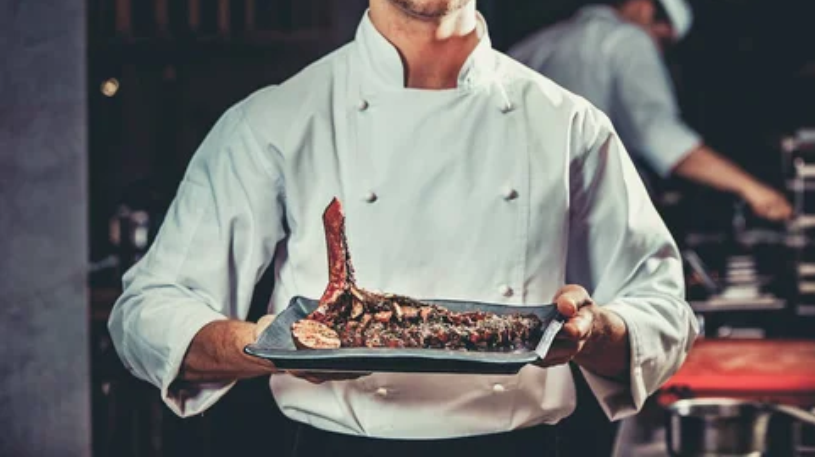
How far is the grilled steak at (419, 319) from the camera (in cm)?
210.9
